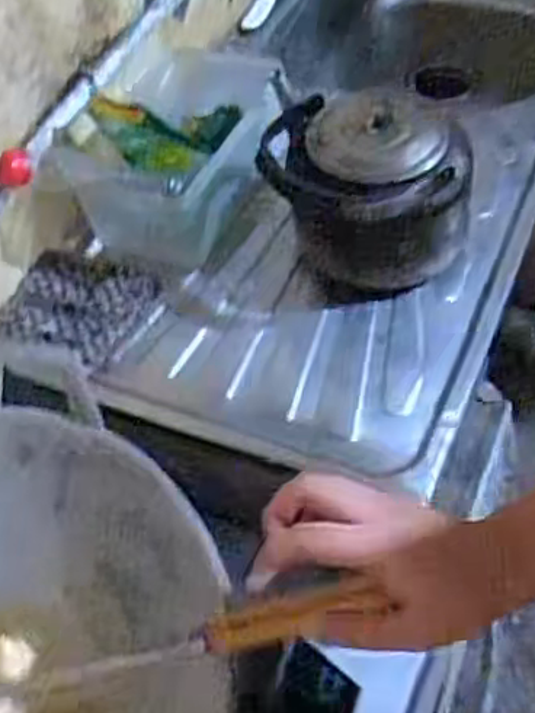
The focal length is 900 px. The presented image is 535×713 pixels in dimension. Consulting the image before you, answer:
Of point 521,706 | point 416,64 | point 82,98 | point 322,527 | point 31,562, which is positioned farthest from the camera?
point 416,64

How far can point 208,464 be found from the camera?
28.85 inches

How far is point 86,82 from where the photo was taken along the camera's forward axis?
901mm

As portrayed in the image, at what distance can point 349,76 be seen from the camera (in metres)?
1.437

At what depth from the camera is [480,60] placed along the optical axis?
156.7 centimetres

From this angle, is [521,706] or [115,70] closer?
[115,70]

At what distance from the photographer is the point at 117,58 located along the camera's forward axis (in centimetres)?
95.3

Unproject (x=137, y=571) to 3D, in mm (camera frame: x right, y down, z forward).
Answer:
(-93, 154, 674)

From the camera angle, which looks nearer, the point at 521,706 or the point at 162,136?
the point at 162,136

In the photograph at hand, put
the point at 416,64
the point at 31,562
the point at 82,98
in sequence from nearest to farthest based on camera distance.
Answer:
the point at 31,562, the point at 82,98, the point at 416,64

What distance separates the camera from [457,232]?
84.9 cm

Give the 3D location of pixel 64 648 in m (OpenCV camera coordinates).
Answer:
(-0.152, 0.218, 0.711)

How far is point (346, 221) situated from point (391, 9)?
2.645ft

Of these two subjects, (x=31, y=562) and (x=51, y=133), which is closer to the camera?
(x=31, y=562)

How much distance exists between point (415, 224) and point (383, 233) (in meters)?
0.031

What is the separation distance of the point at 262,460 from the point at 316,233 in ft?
0.659

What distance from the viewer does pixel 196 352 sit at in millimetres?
860

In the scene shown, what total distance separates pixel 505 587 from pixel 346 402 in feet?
1.084

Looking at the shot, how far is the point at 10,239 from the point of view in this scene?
0.919 metres

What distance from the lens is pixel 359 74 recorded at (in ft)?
4.802

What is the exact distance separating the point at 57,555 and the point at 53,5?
52.2cm

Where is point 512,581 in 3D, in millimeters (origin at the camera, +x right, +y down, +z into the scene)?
(135, 123, 504)

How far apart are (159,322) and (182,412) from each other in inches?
4.40
